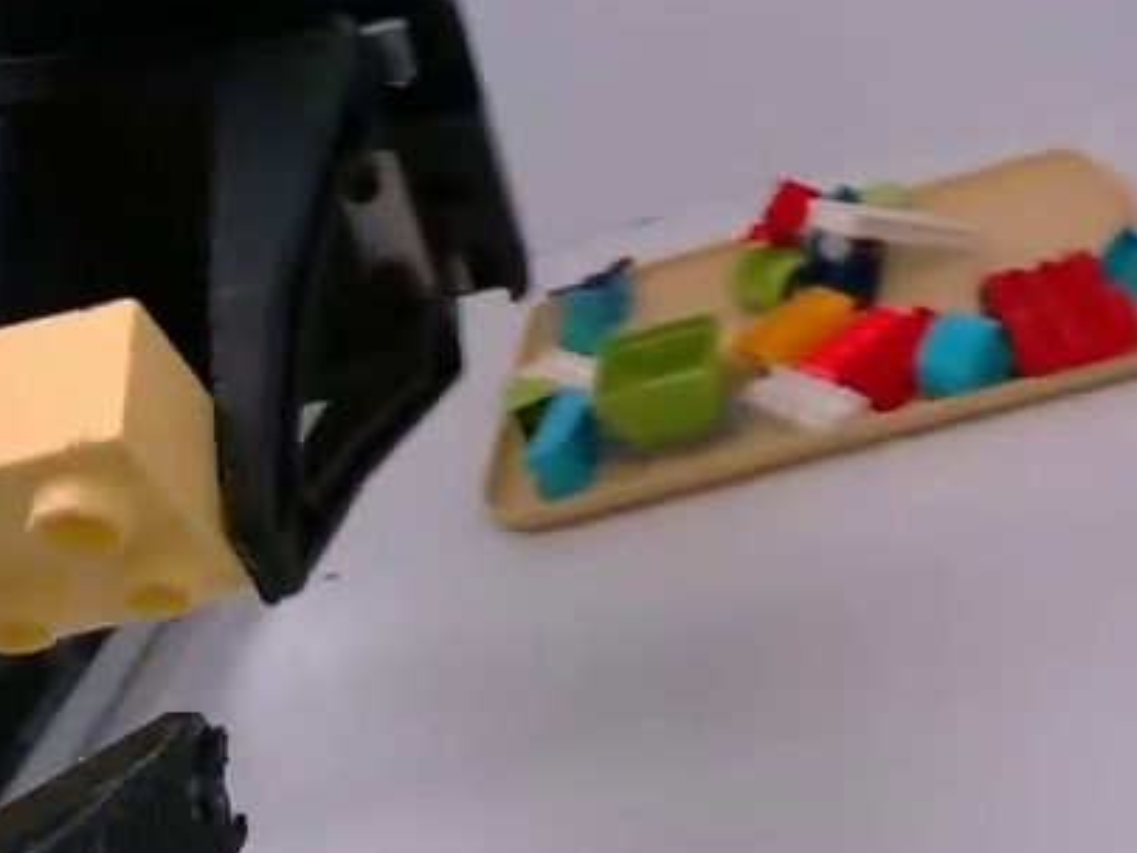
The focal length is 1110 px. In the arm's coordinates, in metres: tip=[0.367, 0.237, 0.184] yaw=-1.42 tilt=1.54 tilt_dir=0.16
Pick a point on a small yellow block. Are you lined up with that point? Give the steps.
Small yellow block: at (12, 477)
Going straight down, the gripper lands: below the picture
Gap right in the picture ~ -0.058 m
Gap up in the picture ~ 0.017 m
Picture right, in the arm's axes = (cos(yaw), sin(yaw)) = (cos(-1.42), sin(-1.42)) = (0.150, -0.989)
Picture up, in the arm's axes = (-sin(yaw), cos(yaw)) = (0.989, 0.150)
Move = gap right * picture right + gap up * picture up = -0.058 * (0.150, -0.989) + 0.017 * (0.989, 0.150) = (0.008, 0.060) m
Target = tip + move = (0.367, 0.237) + (0.008, 0.060) = (0.375, 0.297) m
Distance to move = sqrt(0.008**2 + 0.060**2) = 0.061 m
Lined up (within 0.02 m)? 0.061 >= 0.02, so no
